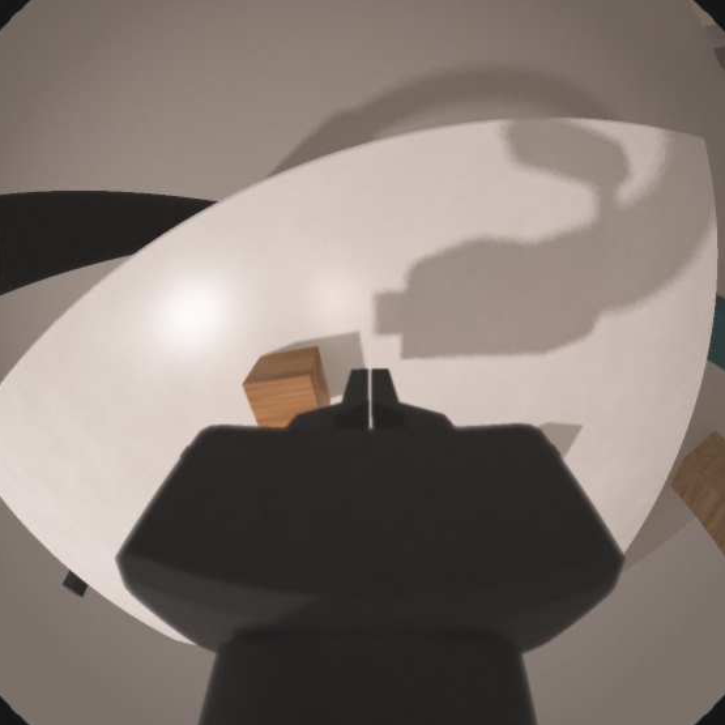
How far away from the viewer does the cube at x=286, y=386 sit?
12.9cm
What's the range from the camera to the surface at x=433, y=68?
58.9cm
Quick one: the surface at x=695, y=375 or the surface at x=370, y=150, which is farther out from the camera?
The surface at x=695, y=375
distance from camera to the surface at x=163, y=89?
55.3cm
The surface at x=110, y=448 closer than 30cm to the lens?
Yes
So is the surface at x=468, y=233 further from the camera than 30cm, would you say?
No
